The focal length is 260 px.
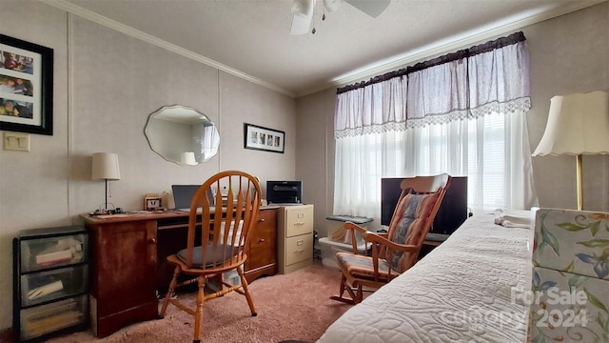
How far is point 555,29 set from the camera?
201 centimetres

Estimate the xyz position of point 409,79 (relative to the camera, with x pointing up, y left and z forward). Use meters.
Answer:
(0.97, -1.11, 2.71)

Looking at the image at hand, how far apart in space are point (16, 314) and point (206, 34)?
8.05ft

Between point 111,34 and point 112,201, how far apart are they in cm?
140

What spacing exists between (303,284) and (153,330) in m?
1.27

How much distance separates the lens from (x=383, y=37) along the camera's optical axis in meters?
2.37

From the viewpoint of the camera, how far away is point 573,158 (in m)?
1.93

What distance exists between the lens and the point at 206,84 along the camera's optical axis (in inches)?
110

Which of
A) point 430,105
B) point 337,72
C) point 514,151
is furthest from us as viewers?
point 337,72

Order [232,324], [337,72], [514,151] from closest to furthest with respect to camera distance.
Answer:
[232,324] < [514,151] < [337,72]

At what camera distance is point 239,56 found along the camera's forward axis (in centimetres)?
272

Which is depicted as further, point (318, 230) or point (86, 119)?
point (318, 230)

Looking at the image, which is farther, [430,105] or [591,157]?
[430,105]

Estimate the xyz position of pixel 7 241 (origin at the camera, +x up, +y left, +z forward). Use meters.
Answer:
(-0.46, 1.97, 1.70)

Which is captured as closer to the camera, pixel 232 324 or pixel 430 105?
pixel 232 324

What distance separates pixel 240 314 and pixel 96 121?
6.26ft

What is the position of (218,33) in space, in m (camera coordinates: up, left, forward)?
(1.24, 0.77, 2.31)

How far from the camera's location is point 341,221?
2.99 meters

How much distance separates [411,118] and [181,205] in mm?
2476

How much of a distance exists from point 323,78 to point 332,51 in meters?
0.69

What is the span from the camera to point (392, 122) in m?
2.82

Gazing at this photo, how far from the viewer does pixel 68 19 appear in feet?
6.38

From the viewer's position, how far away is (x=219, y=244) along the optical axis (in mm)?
2057
